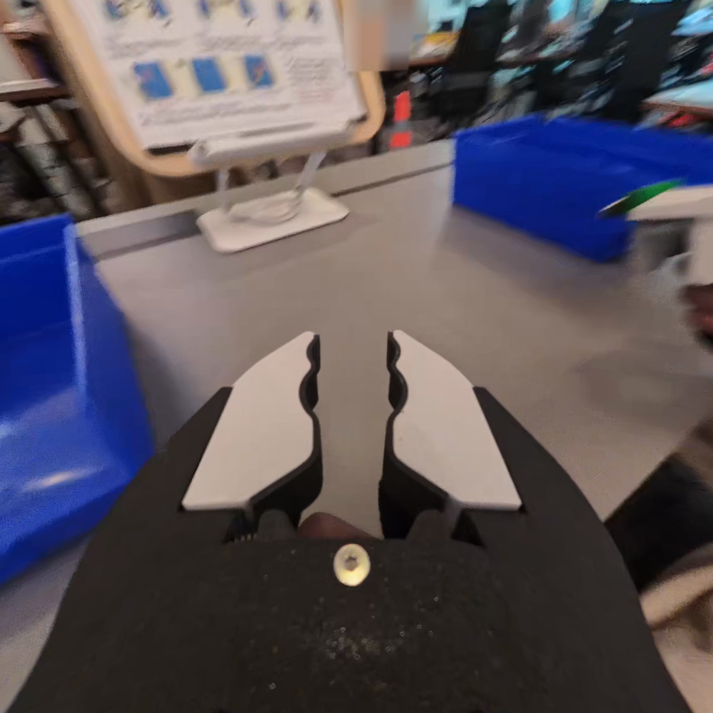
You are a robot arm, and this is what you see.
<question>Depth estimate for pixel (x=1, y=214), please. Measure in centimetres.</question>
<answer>~202.3 cm</answer>
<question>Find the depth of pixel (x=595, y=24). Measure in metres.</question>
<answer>~2.345 m</answer>
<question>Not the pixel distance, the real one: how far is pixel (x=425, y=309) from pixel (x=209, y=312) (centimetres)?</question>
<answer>~24.8 cm</answer>
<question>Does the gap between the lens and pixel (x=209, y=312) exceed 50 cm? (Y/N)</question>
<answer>N</answer>
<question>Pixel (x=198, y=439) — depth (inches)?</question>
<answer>~3.0 in</answer>
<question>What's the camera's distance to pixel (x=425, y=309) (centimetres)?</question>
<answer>~33.5 cm</answer>
